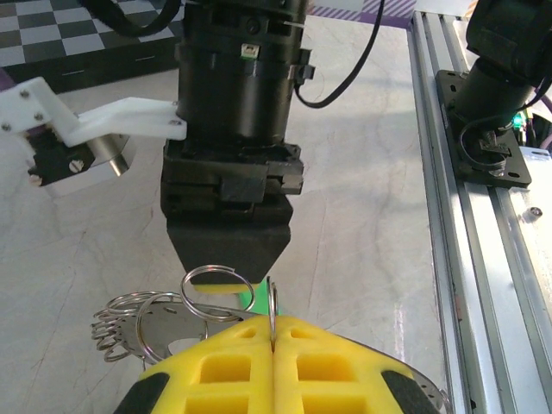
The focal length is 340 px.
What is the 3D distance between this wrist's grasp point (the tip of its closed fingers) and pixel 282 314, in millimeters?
150

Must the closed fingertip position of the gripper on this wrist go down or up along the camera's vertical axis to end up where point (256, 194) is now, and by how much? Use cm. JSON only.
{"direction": "up", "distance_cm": 4.1}

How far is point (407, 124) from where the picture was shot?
382mm

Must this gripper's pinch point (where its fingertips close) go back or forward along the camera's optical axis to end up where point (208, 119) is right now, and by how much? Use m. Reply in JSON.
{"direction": "forward", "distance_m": 0.058}

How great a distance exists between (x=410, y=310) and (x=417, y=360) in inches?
1.34

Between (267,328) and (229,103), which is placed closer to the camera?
(267,328)

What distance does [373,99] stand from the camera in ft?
1.346

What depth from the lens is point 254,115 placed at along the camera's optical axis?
0.496ft

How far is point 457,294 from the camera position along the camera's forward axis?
0.833ft

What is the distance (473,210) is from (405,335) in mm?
147

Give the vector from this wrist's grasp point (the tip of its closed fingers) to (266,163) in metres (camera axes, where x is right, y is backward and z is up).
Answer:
(-0.003, -0.049, 0.054)

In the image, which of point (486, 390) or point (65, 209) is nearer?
point (486, 390)

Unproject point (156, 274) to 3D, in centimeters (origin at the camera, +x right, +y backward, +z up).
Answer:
(-8.5, -25.1, -4.9)

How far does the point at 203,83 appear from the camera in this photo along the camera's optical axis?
0.145m

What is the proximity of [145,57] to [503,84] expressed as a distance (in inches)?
15.08

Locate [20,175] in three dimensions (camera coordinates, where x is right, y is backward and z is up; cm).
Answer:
(-22.8, -30.5, 3.0)

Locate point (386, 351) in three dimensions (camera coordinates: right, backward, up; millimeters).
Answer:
(77, -225, -96)

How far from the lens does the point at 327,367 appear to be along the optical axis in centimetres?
7.3

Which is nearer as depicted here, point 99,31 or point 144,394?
point 144,394

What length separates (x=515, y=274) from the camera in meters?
0.267

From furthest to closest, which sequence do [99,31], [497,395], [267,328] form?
[99,31] > [497,395] > [267,328]

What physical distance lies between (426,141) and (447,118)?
43 mm

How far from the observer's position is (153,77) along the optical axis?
414 millimetres

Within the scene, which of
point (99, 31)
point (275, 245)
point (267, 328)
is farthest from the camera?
point (99, 31)

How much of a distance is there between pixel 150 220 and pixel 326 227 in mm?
147

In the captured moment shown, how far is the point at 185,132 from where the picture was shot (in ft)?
0.497

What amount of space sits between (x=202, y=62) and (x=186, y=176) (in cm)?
4.9
